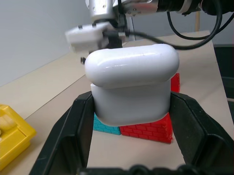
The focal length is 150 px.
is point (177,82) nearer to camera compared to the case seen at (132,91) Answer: No.
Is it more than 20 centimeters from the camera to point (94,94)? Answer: No.
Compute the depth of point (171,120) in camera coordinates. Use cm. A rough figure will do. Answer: 9 centimeters.
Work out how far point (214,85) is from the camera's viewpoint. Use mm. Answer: 265 millimeters.
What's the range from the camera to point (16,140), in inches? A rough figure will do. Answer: 8 inches.
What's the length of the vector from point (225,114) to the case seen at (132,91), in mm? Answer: 188 millimeters.
